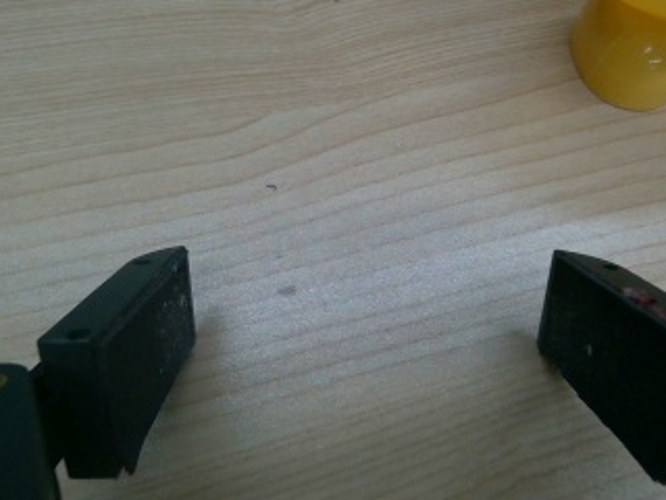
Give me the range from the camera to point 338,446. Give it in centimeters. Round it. Depth: 9 cm.
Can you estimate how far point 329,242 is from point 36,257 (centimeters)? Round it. Looks like 7 cm.
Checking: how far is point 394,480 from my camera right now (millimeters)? I'd say 88 mm.
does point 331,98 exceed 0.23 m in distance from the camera no
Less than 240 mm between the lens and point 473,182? yes
